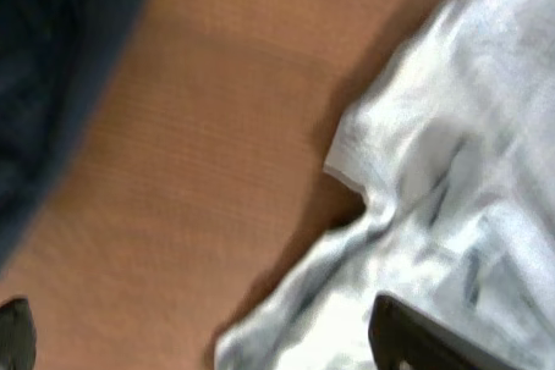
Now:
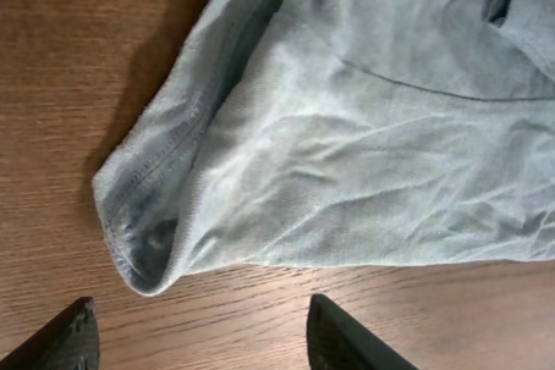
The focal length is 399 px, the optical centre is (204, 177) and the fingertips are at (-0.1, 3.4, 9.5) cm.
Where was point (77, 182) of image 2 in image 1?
[208, 338]
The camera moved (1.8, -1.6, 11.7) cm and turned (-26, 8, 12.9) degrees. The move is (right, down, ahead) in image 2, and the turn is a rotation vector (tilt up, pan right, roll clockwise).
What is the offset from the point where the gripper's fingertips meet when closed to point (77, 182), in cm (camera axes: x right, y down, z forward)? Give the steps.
Same point in image 1: (208, 338)
Lens distortion: small
Without the rotation = (208, 338) rotated by (26, -8, -12.9) degrees = (167, 152)
Parallax in x = 167 - 77 = 90 px
Pixels from centre = 167 - 204 = -37 px
Depth = (focal length * move right - pixels from centre * move ahead) / parallax = (399 * 1.8 - (-37) * 11.7) / 90 = (718.2 - (-432.9)) / 90 = 1151.1 / 90 = 12.8 cm
Right of the camera = (x - centre x) * depth / focal length = (77 - 204) * 12.8 / 399 = -4.1 cm
Down from the camera = (y - centre y) * depth / focal length = (182 - 177) * 12.8 / 399 = 0.2 cm
Offset = (right, down, depth) - fingertips = (-4.1, 0.2, 12.8) - (-0.1, 3.4, 9.5) = (-4.0, -3.2, 3.3) cm
Between the fingers? no
